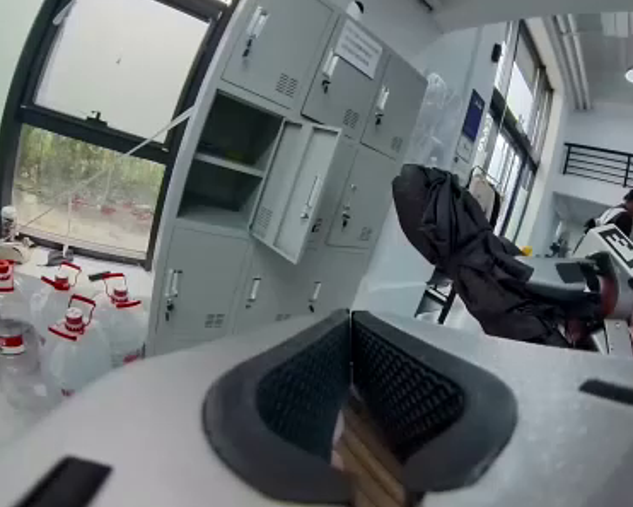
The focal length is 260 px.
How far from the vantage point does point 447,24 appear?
4.235 feet

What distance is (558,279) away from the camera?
163 millimetres

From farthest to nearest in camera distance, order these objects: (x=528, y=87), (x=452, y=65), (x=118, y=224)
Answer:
(x=528, y=87), (x=452, y=65), (x=118, y=224)

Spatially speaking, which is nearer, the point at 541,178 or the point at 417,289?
the point at 417,289

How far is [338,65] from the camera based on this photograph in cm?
76.0

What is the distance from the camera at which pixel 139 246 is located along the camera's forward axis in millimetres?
1411

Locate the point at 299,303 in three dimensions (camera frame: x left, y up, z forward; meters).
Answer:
(0.074, -0.215, 1.147)

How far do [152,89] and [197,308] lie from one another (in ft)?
3.616

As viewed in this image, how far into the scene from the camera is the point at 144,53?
37.04 inches

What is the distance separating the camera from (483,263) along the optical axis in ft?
0.680

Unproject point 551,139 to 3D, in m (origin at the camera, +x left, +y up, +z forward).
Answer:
(-5.029, 2.160, 3.795)

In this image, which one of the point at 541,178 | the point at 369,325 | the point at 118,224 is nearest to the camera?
the point at 369,325

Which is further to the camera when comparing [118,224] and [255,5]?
[118,224]

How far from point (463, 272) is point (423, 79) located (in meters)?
1.180

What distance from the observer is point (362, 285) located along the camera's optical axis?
1.303 metres

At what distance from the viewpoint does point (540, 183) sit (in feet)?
13.376

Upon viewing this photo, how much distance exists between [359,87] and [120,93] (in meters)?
1.199

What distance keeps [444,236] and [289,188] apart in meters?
0.609

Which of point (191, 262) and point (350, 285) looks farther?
point (350, 285)

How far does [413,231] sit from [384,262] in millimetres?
1074

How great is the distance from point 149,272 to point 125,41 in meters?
1.241

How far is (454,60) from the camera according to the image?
1.551 meters

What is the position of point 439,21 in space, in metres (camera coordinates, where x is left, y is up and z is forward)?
(-0.918, 1.715, 1.291)
